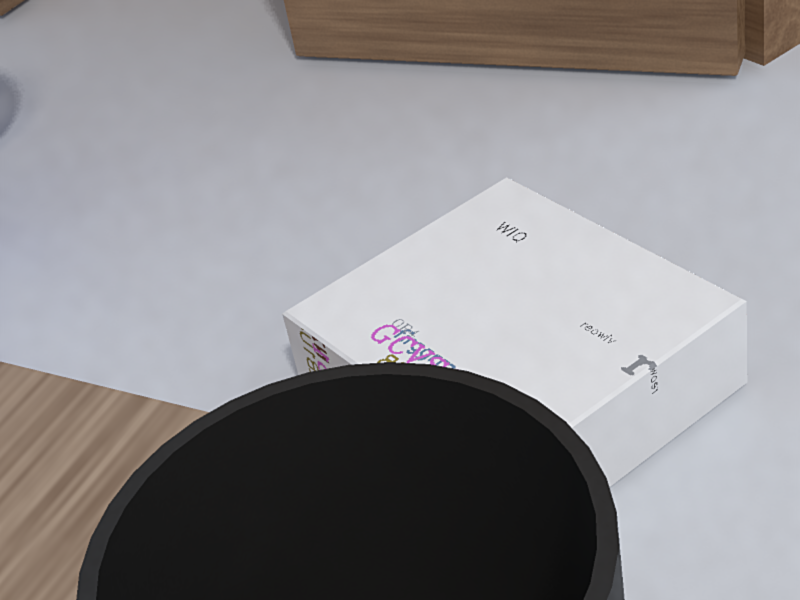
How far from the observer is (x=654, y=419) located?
0.330m

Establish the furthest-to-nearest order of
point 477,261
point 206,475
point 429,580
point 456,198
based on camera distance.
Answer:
point 456,198, point 477,261, point 429,580, point 206,475

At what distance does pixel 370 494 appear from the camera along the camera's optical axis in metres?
0.253

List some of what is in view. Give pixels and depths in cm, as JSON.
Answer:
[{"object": "box", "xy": [540, 320], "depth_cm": 33.9}]

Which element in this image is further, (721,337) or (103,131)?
(103,131)

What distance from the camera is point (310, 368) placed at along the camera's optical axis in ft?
1.185

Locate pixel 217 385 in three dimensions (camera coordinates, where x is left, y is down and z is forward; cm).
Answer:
(4.9, 2.3, 38.2)

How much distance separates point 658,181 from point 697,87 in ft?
0.178

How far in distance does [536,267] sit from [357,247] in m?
0.082

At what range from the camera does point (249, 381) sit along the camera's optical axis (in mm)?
381

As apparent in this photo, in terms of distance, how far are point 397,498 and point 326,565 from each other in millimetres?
21

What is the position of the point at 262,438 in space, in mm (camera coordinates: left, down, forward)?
(23, 23, 240)

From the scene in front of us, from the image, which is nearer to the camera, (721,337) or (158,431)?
(721,337)

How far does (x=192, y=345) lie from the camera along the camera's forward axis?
0.398 m

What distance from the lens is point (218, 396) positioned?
14.91 inches

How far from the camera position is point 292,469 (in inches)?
9.69

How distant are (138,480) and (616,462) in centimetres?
13.7

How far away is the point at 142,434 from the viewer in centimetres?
37.1
